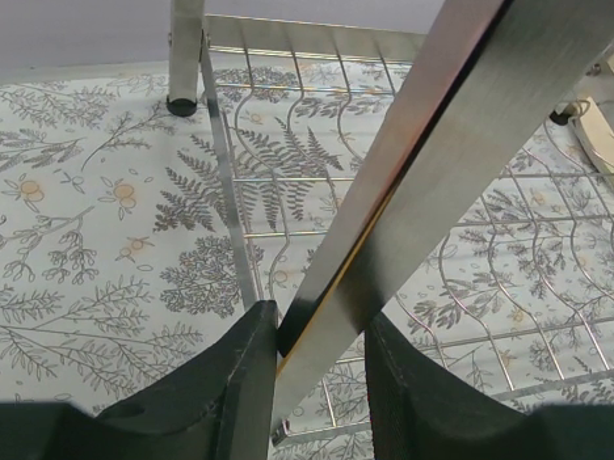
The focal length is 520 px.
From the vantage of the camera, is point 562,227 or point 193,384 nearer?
point 193,384

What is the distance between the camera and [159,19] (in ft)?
1.36

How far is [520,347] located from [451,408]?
0.33 metres

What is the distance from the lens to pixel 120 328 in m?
0.30

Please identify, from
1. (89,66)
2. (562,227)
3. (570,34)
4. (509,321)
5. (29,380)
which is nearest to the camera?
(570,34)

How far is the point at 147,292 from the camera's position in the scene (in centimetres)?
32.1

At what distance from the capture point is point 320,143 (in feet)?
1.40

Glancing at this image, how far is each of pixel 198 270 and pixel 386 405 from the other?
0.27 metres

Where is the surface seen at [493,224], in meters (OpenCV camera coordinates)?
(0.157, -0.004, 0.426)

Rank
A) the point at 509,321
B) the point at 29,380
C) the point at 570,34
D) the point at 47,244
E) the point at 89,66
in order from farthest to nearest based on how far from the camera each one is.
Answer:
the point at 89,66 > the point at 509,321 > the point at 47,244 > the point at 29,380 > the point at 570,34

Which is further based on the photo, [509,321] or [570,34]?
[509,321]

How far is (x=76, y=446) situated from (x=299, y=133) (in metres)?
0.40

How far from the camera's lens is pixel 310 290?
0.382 ft

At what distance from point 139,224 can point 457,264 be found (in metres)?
0.23

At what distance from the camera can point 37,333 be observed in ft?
0.96

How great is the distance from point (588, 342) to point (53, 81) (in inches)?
17.79

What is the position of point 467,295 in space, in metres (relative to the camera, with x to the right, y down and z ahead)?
(0.121, 0.049, 0.382)

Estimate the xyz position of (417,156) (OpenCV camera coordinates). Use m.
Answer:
(0.016, -0.011, 0.076)

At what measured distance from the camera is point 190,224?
1.164 ft

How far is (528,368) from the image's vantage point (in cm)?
36.0

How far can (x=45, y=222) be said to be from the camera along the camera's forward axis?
1.081 feet

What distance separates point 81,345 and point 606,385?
0.36 metres

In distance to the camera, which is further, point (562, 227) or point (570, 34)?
point (562, 227)
